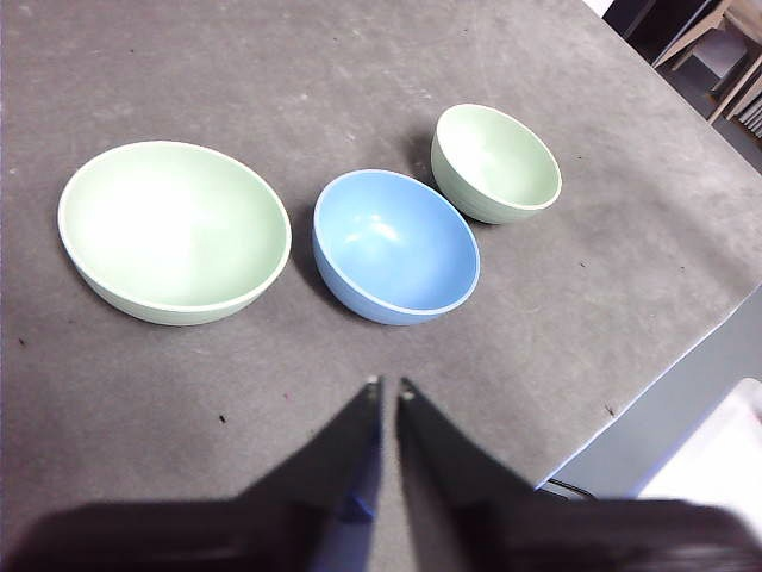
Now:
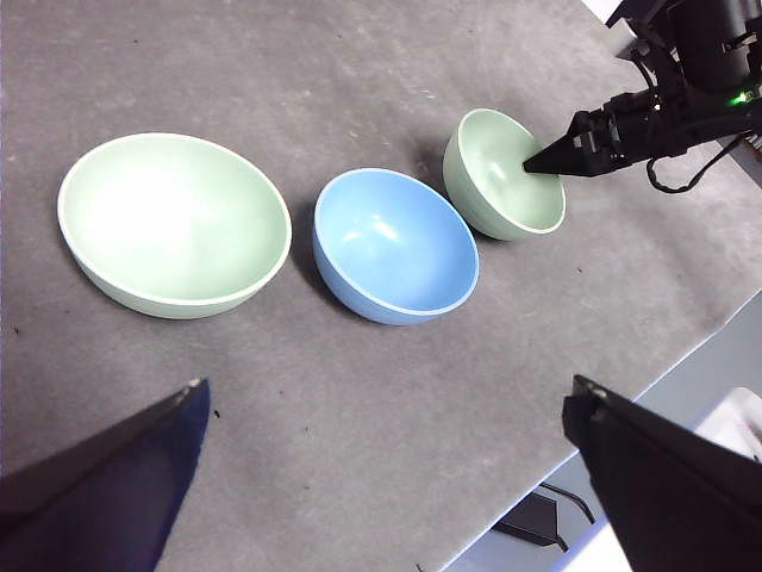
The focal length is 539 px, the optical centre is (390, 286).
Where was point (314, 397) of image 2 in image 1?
[319, 399]
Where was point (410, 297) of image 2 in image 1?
[411, 297]
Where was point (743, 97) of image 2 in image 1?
moved
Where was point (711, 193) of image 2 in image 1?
[713, 184]
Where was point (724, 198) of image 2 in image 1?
[726, 188]
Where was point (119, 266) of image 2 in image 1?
[121, 274]
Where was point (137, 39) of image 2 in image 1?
[133, 49]
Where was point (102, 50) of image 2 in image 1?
[99, 61]
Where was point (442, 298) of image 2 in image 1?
[443, 297]
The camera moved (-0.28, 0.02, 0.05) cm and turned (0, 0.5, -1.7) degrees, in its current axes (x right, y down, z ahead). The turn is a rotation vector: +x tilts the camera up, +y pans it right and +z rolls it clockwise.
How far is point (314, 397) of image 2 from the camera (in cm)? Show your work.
Same point in image 1: (319, 399)
Lens distortion: small
With the camera's turn undone = (319, 399) rotated by (0, -0.5, 1.7) degrees = (311, 397)
Shift in x = 311 − 314 = -3 px, too small to triangulate
Estimated depth ≈ 37.1 cm
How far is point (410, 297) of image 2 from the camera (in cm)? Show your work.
Same point in image 1: (411, 297)
Lens distortion: small
With the camera's turn undone = (411, 297) rotated by (0, -0.5, 1.7) degrees = (406, 298)
Shift in x = 406 − 410 = -4 px, too small to triangulate
Estimated depth ≈ 43.1 cm
